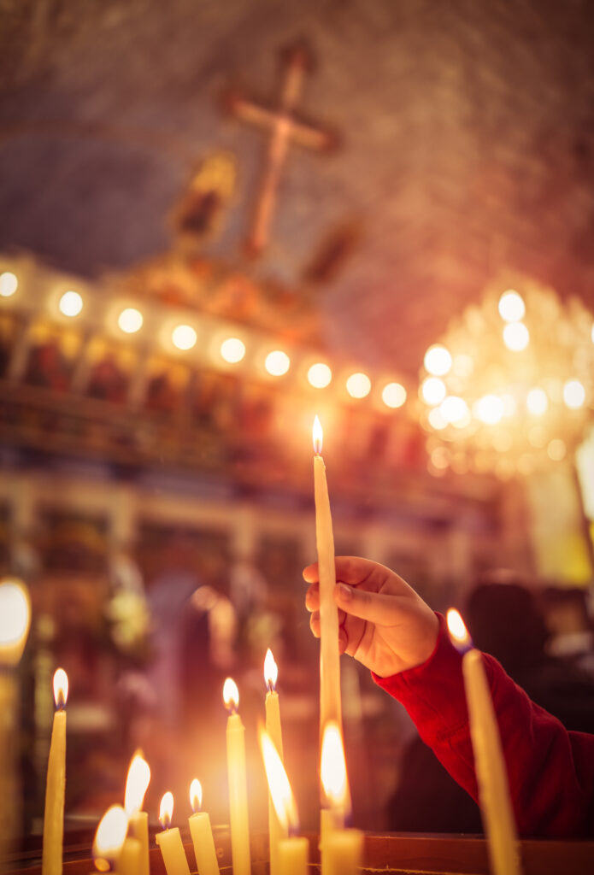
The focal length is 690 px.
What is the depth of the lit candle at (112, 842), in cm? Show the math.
Opposite edges: (120, 805), (98, 871)
Real size ≈ 6.3 cm
Size in pixels = √((120 - 98)² + (871 - 805)²) = 70 px
Depth = focal length · real size / size in pixels = 690 · 6.3 / 70 = 62.1 cm
